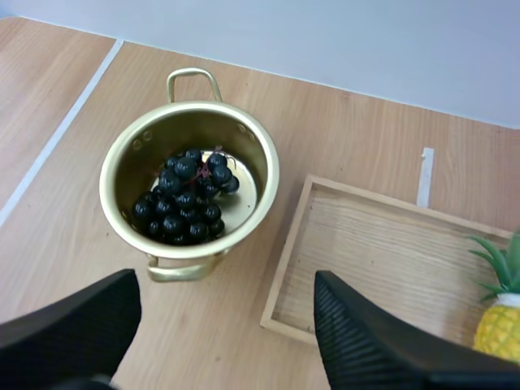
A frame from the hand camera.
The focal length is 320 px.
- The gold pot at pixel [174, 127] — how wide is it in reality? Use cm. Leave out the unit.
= 16.3
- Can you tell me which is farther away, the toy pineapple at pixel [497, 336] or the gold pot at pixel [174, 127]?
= gold pot
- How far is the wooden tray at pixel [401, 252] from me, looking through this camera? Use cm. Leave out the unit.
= 31.6
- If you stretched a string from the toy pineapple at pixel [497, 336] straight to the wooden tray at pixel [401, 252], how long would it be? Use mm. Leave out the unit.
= 100
